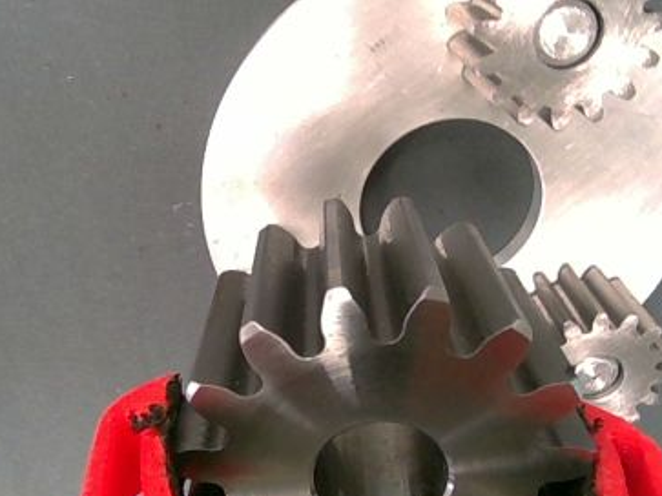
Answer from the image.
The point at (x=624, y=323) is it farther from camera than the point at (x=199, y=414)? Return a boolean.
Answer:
True
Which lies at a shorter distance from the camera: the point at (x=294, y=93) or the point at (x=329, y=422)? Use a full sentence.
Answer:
Of the point at (x=329, y=422) and the point at (x=294, y=93), the one nearer the lens is the point at (x=329, y=422).
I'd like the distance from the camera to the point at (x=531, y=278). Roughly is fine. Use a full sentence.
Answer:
Looking through the camera, the point at (x=531, y=278) is about 21cm away.
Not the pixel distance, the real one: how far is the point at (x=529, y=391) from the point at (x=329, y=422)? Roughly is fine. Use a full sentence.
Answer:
The distance separating the point at (x=529, y=391) and the point at (x=329, y=422) is roughly 2cm.
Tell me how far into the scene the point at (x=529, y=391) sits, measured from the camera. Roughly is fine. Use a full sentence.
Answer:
Along the camera's viewing axis, the point at (x=529, y=391) is 8cm out.
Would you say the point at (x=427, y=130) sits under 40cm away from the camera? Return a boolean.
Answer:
True
